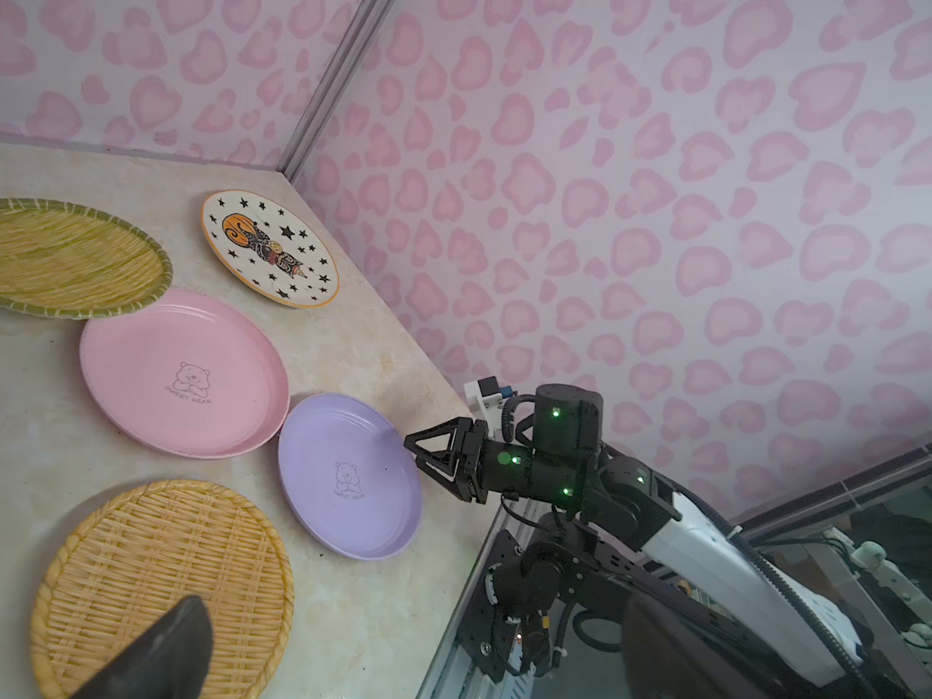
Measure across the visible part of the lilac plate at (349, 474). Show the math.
Physical span ~ 19.7 cm
Edge pixels: (310, 397), (389, 555)
Apparent span = sqrt((389 - 310)**2 + (555 - 397)**2) = 177 px
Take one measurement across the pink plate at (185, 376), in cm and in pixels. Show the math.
Physical span ~ 18.8 cm
Edge pixels: (104, 411), (272, 345)
Apparent span = sqrt((272 - 104)**2 + (411 - 345)**2) = 180 px
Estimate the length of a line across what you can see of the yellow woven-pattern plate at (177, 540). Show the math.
Physical span ~ 17.5 cm
Edge pixels: (47, 571), (287, 639)
Apparent span = sqrt((287 - 47)**2 + (639 - 571)**2) = 249 px
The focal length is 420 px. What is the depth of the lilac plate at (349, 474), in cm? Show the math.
Depth = focal length * physical span / apparent span = 420 * 19.7 / 177 = 46.7 cm
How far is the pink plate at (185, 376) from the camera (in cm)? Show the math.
Depth = focal length * physical span / apparent span = 420 * 18.8 / 180 = 43.9 cm
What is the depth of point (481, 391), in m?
0.56
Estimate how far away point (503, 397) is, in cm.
55.0
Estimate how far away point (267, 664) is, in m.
0.33
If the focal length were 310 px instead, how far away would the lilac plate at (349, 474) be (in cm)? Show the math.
Depth = focal length * physical span / apparent span = 310 * 19.7 / 177 = 34.5 cm
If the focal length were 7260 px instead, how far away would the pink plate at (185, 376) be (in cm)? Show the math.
Depth = focal length * physical span / apparent span = 7260 * 18.8 / 180 = 758.3 cm
